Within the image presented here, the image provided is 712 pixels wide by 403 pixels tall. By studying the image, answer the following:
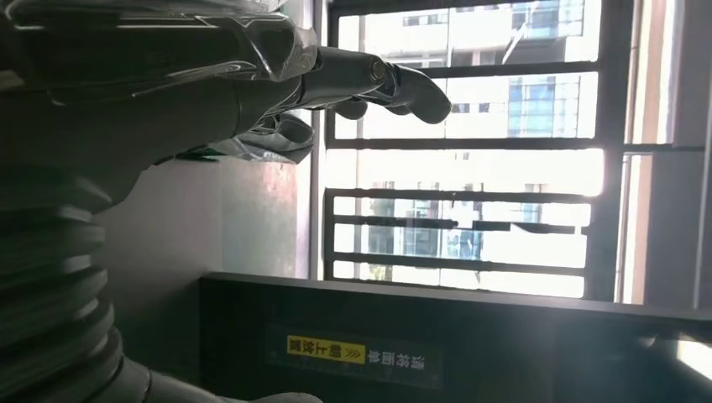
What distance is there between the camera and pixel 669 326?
0.312 meters

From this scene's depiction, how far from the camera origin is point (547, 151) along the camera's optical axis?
1.899 metres

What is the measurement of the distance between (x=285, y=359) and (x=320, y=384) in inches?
1.74

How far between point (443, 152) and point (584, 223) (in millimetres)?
820

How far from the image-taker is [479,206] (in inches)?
77.54

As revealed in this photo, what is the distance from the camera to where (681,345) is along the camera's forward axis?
308 millimetres

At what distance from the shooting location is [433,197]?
2.012m

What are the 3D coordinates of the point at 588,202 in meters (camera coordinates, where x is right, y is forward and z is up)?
(1.213, 1.879, 0.009)

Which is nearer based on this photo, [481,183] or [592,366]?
[592,366]

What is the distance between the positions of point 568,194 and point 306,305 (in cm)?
191.2

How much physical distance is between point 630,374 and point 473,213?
1.712 meters

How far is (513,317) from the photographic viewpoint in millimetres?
332

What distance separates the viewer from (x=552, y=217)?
6.264ft

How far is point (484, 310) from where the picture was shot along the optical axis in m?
0.338

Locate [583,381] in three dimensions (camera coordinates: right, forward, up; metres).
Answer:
(0.202, 0.321, -0.158)

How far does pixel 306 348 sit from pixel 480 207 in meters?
1.755

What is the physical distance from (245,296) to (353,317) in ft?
0.390

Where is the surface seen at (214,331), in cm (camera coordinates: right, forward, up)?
(-15.5, 39.7, -13.9)

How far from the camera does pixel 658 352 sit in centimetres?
31.1

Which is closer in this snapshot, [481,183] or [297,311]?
[297,311]

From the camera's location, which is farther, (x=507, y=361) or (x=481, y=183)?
(x=481, y=183)
